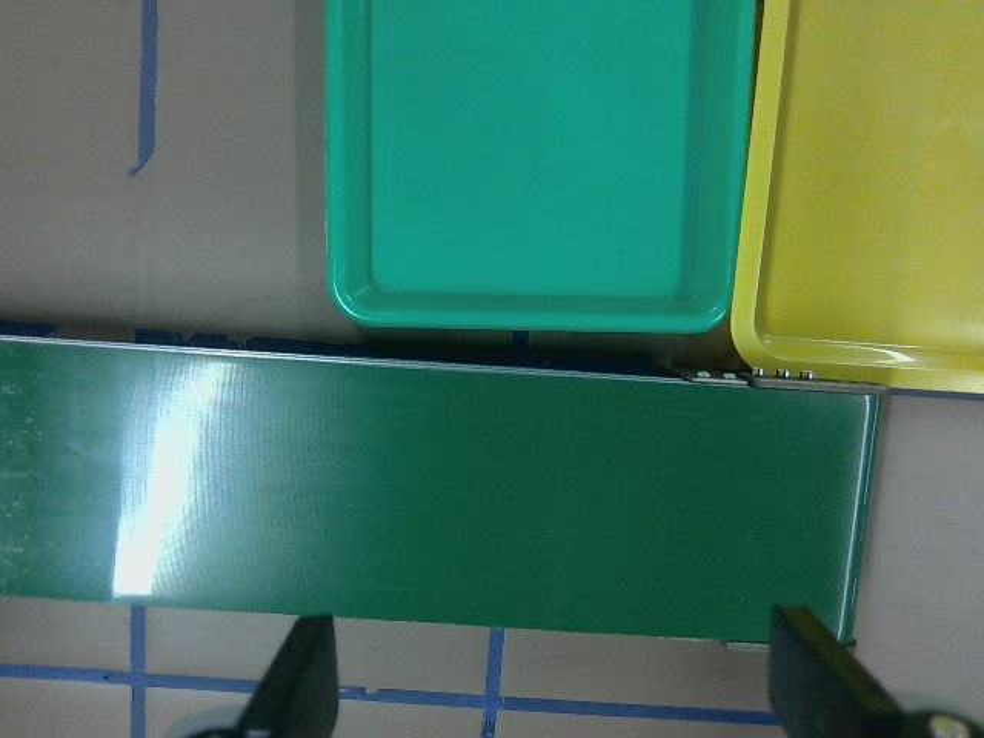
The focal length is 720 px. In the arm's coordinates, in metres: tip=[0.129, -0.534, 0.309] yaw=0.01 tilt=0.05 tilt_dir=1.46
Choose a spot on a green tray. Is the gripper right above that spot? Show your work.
Green tray: at (538, 157)
Going straight down, the gripper lands at: (515, 445)
Gap right in the image ≈ 0.021 m
Gap up in the image ≈ 0.173 m
Image right, in the arm's axes = (cos(yaw), sin(yaw)) = (cos(0.01), sin(0.01)) = (1.000, 0.010)
Image up, in the arm's axes = (-sin(yaw), cos(yaw)) = (-0.010, 1.000)
Move = gap right * image right + gap up * image up = 0.021 * (1.000, 0.010) + 0.173 * (-0.010, 1.000) = (0.019, 0.173) m
Goal = tip + move = (0.129, -0.534) + (0.019, 0.173) = (0.148, -0.361) m
Length of the move = sqrt(0.019^2 + 0.173^2) = 0.174 m
Lined up (within 0.02 m)? 0.174 >= 0.02, so no
